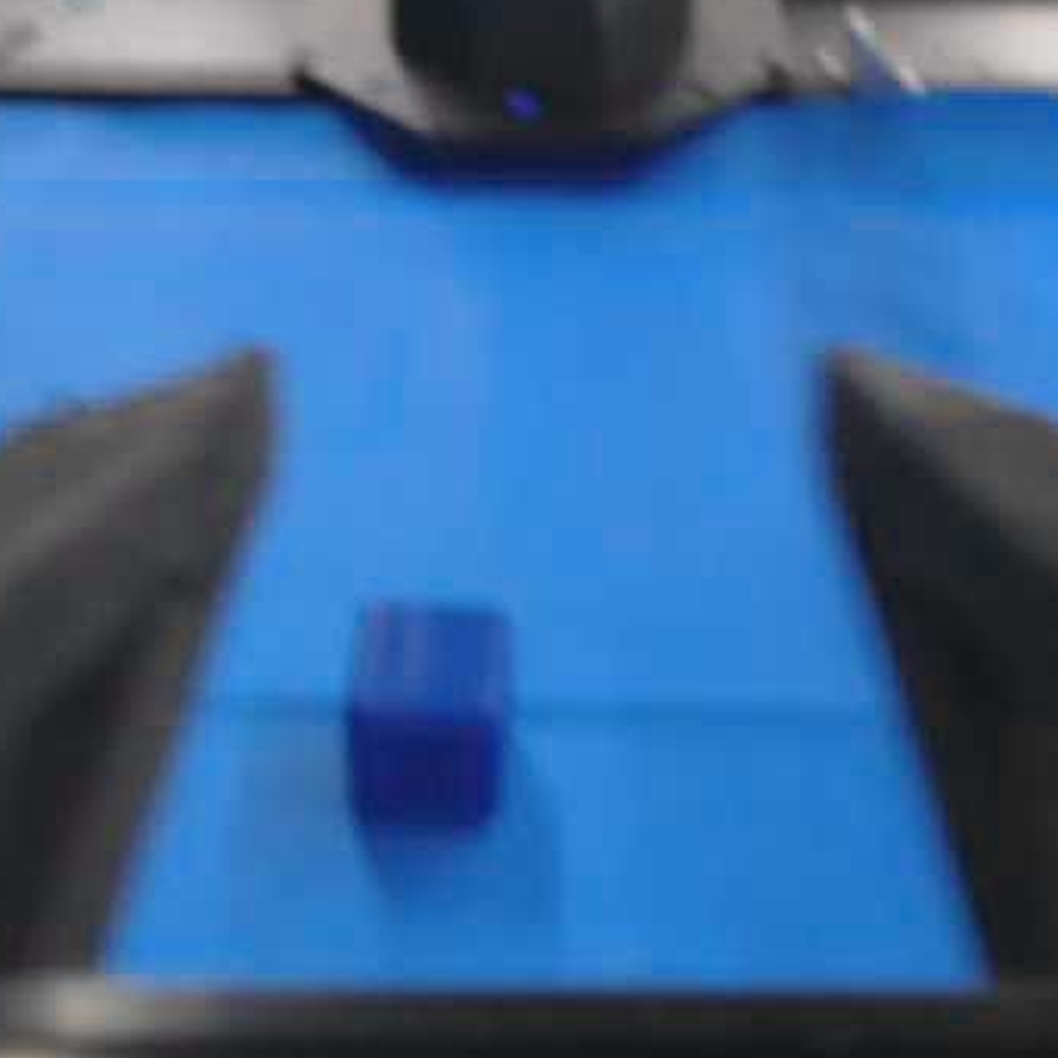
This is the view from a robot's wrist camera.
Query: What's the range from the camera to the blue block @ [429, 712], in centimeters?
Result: 47.3
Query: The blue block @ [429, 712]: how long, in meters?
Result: 0.056
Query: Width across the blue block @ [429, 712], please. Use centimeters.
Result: 3.9
